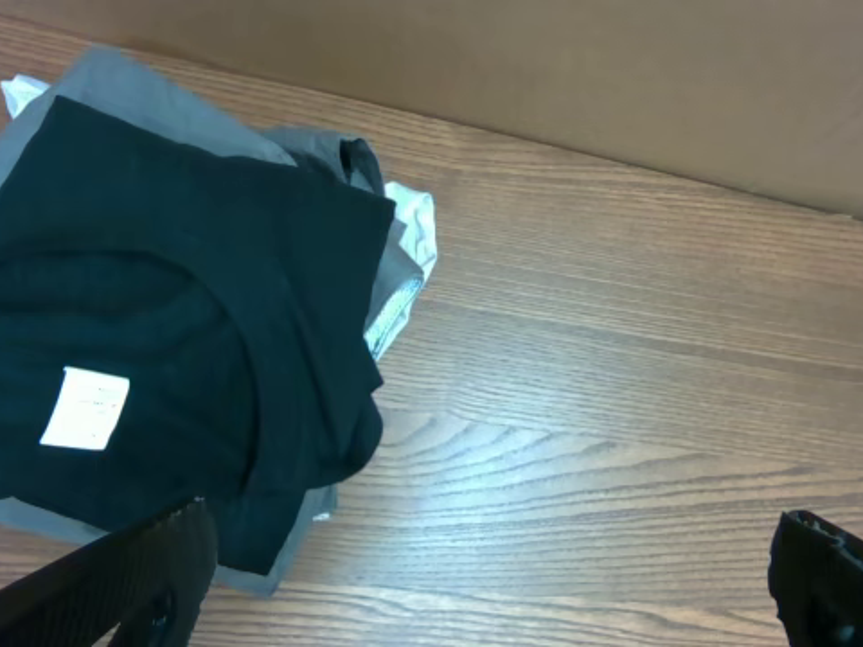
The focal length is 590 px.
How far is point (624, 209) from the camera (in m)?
0.529
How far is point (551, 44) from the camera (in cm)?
40.9
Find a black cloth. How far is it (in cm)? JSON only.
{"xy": [160, 263], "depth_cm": 29.1}
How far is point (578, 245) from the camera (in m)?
0.507
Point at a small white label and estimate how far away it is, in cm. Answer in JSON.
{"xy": [92, 394], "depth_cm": 26.5}
